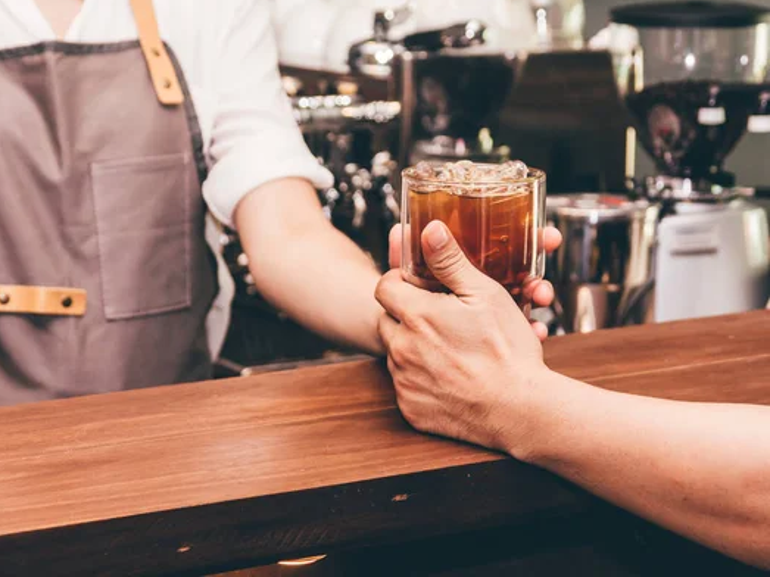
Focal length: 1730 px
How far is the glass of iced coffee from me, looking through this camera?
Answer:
About 3.7ft
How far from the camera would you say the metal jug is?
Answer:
About 5.6ft
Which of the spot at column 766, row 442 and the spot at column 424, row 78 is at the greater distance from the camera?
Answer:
The spot at column 424, row 78
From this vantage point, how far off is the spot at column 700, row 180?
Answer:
About 6.1ft
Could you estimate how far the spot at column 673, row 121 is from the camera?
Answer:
About 6.1ft
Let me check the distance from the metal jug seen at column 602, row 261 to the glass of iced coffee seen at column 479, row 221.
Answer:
About 2.0ft
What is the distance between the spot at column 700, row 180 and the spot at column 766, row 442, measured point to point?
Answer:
About 2.9ft
